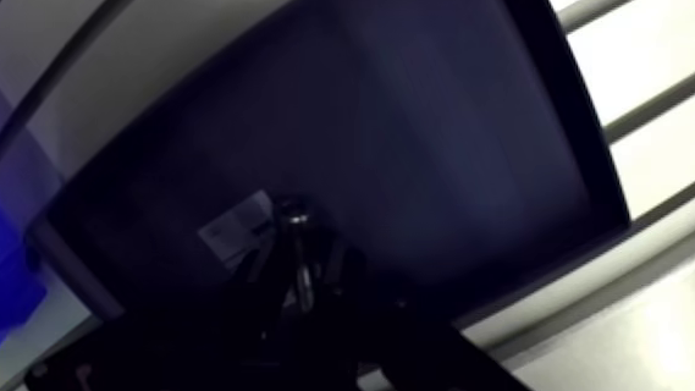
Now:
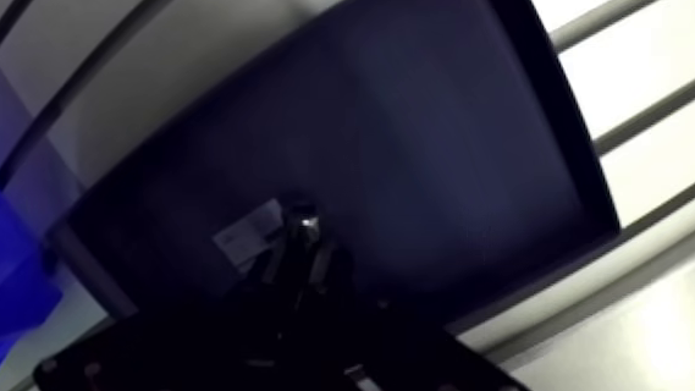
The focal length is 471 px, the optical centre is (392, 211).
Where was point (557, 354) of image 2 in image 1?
[562, 353]
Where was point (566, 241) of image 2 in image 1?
[573, 234]
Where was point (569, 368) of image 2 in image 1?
[574, 366]
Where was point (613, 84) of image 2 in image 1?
[624, 69]
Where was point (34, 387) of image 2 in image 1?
[24, 389]
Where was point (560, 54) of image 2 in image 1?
[567, 35]
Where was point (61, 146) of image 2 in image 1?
[42, 136]
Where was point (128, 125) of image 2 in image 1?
[110, 113]
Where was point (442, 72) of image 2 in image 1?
[442, 54]
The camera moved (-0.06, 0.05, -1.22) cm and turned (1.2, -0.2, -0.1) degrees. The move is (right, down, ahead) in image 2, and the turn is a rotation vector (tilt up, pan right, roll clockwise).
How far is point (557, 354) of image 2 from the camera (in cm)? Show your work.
In image 1: (562, 353)
Lens distortion: too large to triangulate
Estimated depth ≈ 22.9 cm
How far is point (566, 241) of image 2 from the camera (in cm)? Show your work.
In image 1: (573, 234)
Lens distortion: too large to triangulate
Estimated depth ≈ 19.2 cm
